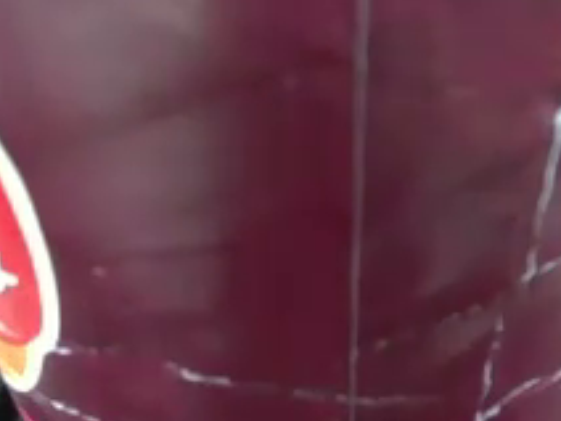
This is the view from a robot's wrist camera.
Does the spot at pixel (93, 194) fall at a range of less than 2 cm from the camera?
no

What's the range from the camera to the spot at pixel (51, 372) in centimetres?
approx. 6.1 cm

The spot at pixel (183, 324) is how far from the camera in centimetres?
approx. 5.4 cm

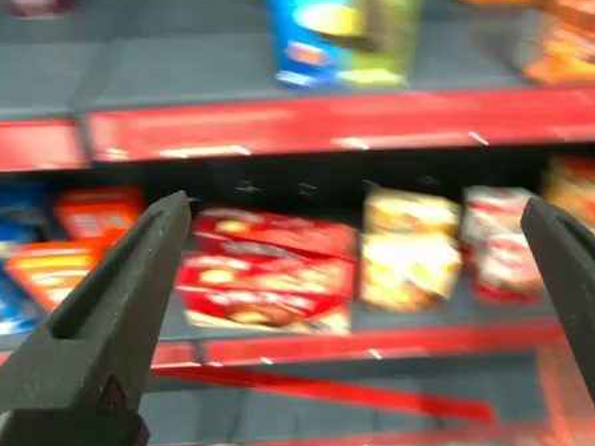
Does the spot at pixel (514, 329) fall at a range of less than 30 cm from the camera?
no

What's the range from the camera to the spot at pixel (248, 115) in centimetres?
approx. 35.8 cm

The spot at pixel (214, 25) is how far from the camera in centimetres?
approx. 42.5 cm

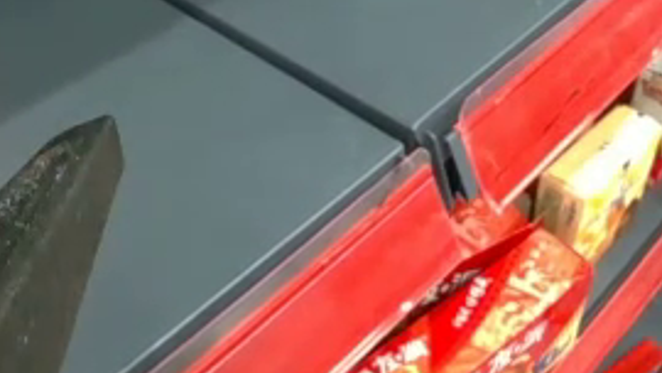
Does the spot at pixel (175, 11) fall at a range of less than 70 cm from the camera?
yes

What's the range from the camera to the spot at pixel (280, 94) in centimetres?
approx. 30.7 cm

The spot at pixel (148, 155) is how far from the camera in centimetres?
approx. 28.8 cm

